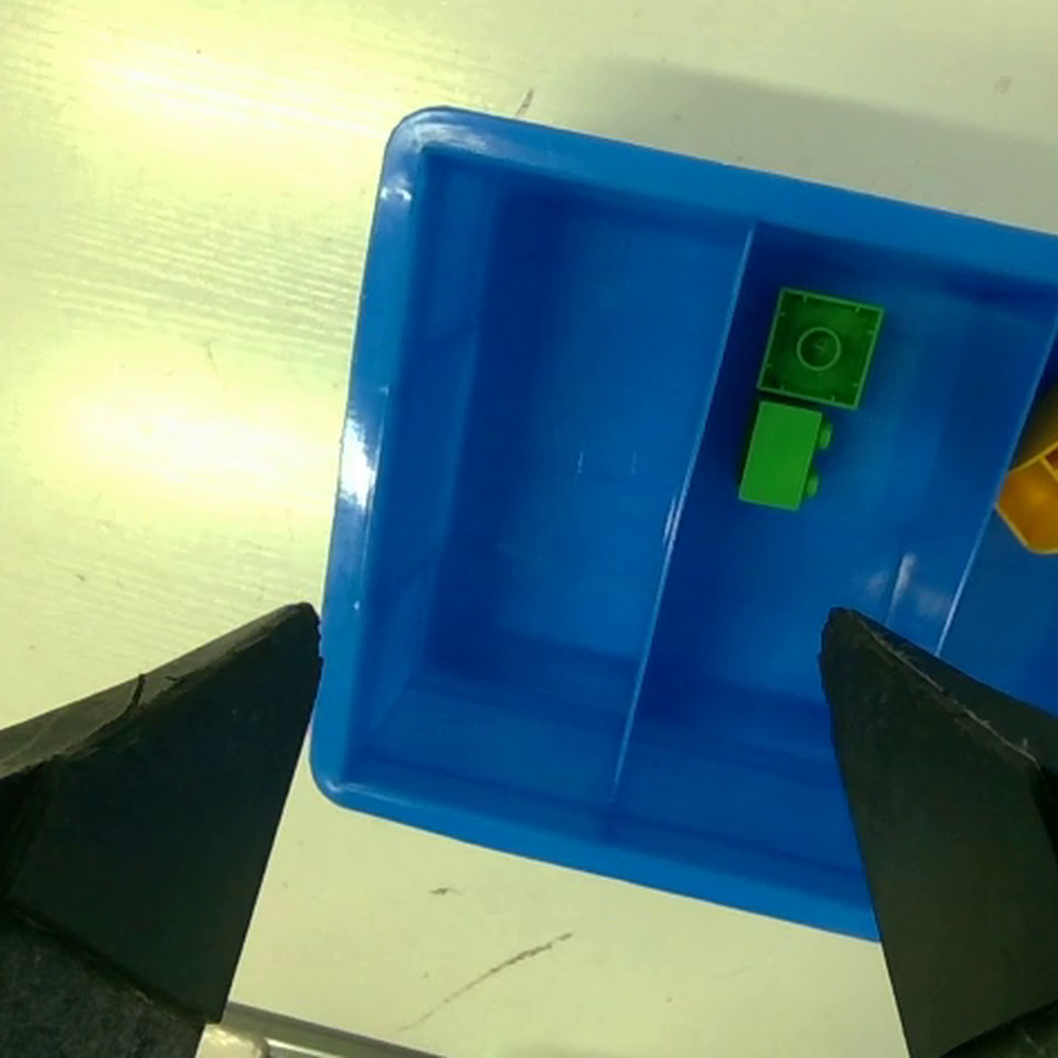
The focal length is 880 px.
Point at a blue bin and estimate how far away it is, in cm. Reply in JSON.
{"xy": [572, 635], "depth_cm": 32.8}
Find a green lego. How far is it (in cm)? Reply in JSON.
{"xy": [820, 333], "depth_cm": 27.2}
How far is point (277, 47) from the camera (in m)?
0.28
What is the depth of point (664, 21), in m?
0.27
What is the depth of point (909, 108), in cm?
26.9
